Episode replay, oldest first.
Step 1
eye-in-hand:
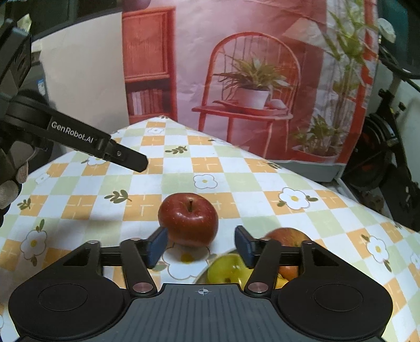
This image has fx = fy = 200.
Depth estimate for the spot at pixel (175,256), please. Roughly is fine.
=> approx. 215 mm
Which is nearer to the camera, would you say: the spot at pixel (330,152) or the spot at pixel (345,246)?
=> the spot at pixel (345,246)
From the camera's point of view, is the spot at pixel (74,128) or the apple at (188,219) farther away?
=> the apple at (188,219)
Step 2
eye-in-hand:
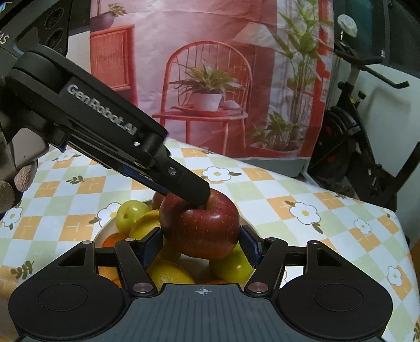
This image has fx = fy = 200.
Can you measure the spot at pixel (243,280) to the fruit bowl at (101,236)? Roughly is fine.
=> approx. 167 mm
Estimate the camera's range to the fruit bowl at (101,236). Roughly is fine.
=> approx. 207 mm
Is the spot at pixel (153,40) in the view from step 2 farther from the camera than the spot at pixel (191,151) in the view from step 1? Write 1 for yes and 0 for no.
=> 1
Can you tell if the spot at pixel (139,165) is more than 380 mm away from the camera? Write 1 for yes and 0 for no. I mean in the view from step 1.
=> 0
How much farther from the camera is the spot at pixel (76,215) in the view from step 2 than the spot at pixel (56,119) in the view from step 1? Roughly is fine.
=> 168 mm
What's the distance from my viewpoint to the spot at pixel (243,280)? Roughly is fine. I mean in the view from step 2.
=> approx. 159 mm
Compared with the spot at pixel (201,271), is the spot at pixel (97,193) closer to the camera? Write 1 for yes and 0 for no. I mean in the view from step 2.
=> 0
